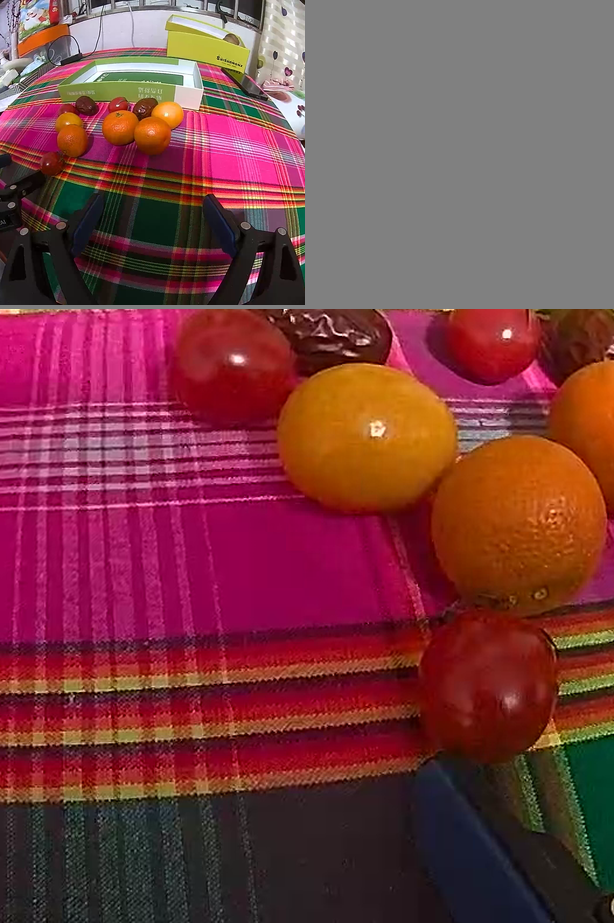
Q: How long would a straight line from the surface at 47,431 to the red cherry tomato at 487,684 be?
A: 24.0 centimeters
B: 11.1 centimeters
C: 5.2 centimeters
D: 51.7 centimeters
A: B: 11.1 centimeters
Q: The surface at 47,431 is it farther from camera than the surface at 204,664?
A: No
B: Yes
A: B: Yes
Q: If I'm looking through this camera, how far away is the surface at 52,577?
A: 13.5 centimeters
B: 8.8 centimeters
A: A: 13.5 centimeters
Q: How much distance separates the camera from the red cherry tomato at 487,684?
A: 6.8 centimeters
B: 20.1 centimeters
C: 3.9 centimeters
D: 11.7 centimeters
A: D: 11.7 centimeters
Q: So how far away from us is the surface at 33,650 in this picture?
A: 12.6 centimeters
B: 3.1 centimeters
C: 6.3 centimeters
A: A: 12.6 centimeters
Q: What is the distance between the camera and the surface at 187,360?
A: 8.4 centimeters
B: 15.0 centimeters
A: B: 15.0 centimeters
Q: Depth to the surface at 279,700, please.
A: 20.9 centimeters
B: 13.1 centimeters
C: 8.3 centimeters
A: B: 13.1 centimeters
